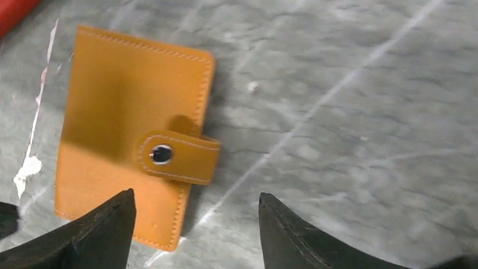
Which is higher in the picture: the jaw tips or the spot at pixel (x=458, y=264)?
The jaw tips are higher in the picture.

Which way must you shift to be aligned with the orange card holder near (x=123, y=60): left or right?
For the orange card holder near (x=123, y=60), it's left.

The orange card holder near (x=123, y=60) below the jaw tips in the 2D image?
No.

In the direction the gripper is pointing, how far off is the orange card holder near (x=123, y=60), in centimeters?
Looks like 5.5 cm.

